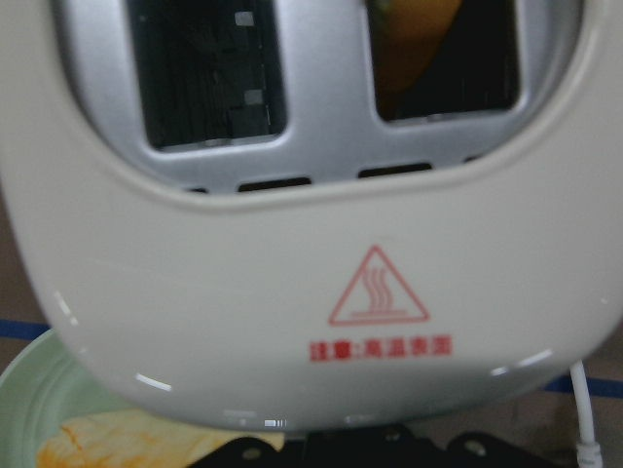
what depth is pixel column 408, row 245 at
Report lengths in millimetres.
78 mm from the camera.
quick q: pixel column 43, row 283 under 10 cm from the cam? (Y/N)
Y.
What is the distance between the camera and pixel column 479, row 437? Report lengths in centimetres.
Somewhere near 10.7 cm.
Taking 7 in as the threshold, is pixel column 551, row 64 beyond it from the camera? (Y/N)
N.
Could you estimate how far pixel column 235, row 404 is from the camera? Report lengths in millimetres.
83 mm, roughly.
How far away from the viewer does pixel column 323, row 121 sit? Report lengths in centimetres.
Somewhere near 7.9 cm.
